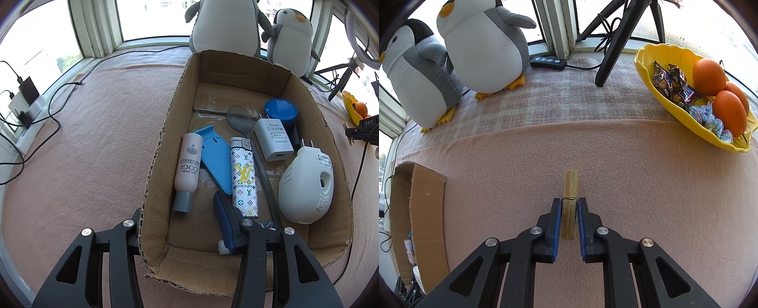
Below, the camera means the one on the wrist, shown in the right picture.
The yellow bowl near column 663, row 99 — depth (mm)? Estimated at 116 millimetres.
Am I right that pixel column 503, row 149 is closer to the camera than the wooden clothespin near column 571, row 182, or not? No.
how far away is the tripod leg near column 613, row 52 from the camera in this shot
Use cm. The depth is 14.0 centimetres.
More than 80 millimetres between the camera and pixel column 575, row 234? Yes.
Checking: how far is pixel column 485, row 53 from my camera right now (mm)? Roughly 132 millimetres from the viewpoint.
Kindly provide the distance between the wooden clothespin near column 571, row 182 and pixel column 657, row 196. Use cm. roughly 9.1 centimetres
